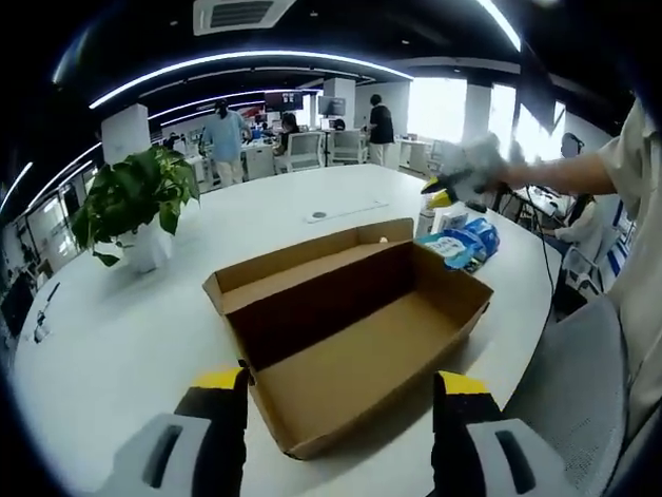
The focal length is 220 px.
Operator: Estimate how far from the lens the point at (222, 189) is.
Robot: Looks like 3.1 feet.
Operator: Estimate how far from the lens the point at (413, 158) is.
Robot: Looks like 14.1 feet.
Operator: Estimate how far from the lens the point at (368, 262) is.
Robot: Looks like 1.0 feet.
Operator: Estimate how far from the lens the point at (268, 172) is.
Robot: Looks like 9.7 feet.
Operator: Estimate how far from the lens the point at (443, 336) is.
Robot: Looks like 0.9 feet.
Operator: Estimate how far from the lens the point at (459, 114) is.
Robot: Looks like 11.1 feet.
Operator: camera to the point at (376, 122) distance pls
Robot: Around 10.1 feet.
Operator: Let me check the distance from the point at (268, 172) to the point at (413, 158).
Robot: Looks like 10.2 feet.
